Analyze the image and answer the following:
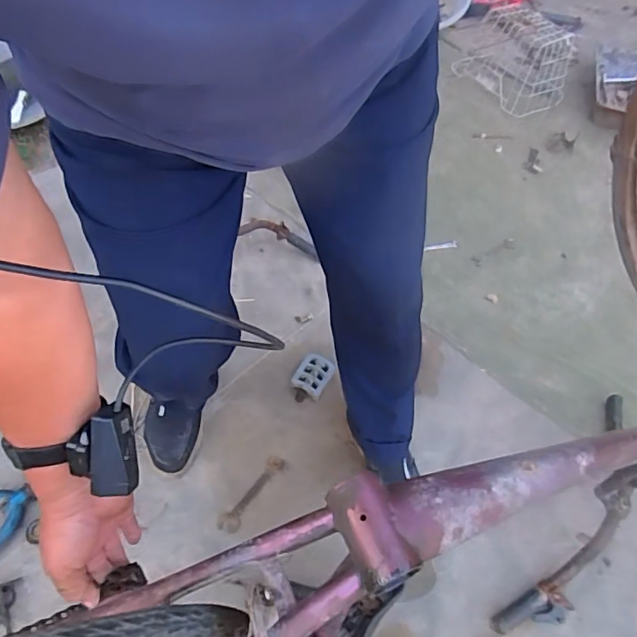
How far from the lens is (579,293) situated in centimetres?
132.8

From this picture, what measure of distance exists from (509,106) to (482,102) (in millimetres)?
99

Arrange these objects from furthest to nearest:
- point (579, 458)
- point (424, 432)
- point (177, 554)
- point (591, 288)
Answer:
point (591, 288) → point (424, 432) → point (177, 554) → point (579, 458)

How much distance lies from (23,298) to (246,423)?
737 millimetres

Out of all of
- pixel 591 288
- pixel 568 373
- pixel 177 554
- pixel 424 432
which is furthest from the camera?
pixel 591 288

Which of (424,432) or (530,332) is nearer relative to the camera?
(424,432)

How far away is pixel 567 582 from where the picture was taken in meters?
0.870

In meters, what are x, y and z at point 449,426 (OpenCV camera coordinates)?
(0.276, 0.227, 1.081)

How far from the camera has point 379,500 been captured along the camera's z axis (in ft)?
1.138

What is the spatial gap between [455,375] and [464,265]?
0.335 metres

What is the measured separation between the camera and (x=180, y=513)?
91.3 cm

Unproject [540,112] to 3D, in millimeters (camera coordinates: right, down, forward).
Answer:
(755, -700, 1743)

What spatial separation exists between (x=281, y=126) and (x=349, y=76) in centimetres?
6.1

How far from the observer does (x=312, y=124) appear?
40.5 centimetres

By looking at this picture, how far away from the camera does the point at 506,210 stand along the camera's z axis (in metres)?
1.477

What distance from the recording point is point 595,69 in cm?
185.8

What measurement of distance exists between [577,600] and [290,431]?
58.0 centimetres

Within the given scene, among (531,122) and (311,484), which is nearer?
(311,484)

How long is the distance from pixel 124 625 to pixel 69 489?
17.7 cm

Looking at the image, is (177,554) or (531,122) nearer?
(177,554)

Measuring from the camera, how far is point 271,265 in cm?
123.1

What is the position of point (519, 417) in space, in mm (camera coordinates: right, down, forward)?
(428, 211, 1090)

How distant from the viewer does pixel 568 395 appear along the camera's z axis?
1130 mm
